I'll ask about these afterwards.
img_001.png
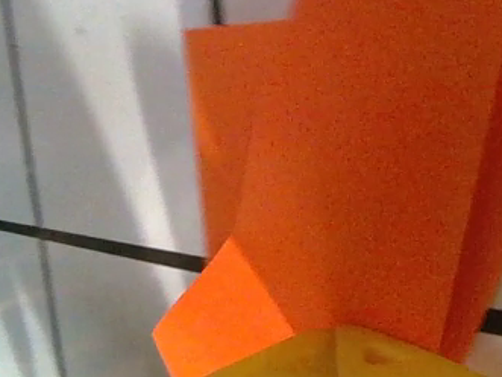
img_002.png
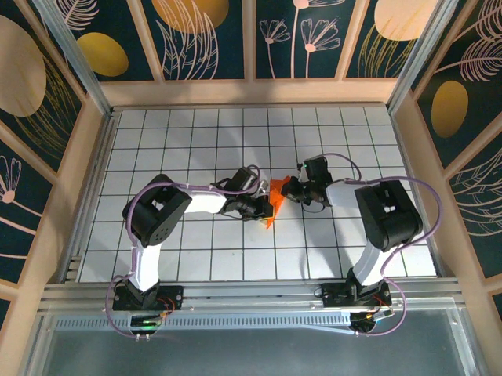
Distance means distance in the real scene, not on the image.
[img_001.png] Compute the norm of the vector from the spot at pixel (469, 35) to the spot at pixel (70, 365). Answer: ~16.9 cm
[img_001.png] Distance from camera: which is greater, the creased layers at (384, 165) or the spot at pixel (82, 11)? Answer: the spot at pixel (82, 11)
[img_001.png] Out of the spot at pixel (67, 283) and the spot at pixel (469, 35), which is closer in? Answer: the spot at pixel (469, 35)
